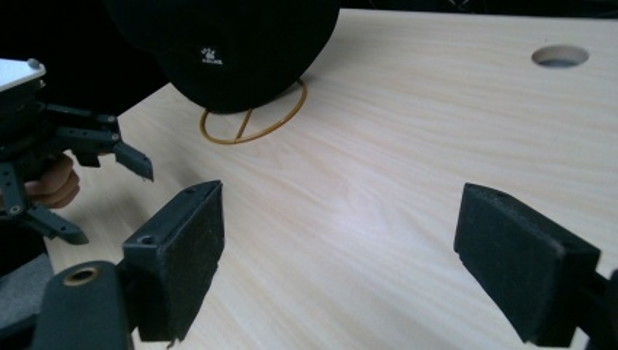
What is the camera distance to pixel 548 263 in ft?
0.212

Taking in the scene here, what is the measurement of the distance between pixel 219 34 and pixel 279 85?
118mm

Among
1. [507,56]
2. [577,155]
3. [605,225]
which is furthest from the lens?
[507,56]

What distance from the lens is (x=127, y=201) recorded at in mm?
384

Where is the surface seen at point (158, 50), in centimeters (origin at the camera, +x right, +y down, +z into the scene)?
(-15.9, -13.1, 33.2)

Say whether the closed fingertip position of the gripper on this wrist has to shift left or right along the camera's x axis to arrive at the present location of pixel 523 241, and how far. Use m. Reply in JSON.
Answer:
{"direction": "right", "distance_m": 0.040}

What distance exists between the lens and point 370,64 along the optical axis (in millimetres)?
436

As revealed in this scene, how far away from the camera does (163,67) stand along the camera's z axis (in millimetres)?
424

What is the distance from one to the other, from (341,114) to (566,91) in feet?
0.725

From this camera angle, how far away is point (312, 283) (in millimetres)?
244

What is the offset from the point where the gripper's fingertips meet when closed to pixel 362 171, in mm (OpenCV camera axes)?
(43, -10, 195)

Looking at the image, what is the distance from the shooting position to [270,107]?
43.6cm

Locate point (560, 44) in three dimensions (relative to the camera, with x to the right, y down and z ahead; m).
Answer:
(0.280, -0.145, 0.349)

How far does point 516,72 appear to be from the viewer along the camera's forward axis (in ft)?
1.112

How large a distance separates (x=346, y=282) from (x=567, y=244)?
188 mm

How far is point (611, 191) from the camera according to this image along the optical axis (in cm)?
22.4

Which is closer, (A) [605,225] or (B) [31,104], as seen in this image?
(A) [605,225]

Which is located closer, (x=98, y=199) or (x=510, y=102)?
(x=510, y=102)

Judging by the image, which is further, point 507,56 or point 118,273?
point 507,56

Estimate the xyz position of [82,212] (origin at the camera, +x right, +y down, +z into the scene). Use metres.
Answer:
(-0.286, 0.047, 0.398)

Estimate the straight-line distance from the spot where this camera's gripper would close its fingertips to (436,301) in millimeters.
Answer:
146

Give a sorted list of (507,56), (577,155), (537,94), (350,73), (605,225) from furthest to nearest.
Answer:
(350,73)
(507,56)
(537,94)
(577,155)
(605,225)

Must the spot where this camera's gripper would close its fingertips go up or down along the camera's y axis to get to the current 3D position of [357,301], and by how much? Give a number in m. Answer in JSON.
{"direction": "down", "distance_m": 0.083}

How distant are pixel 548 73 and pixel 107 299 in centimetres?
40.8

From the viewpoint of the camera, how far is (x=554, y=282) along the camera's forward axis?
0.064 meters

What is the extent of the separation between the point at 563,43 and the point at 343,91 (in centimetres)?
24.9

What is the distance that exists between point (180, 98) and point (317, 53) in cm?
27.6
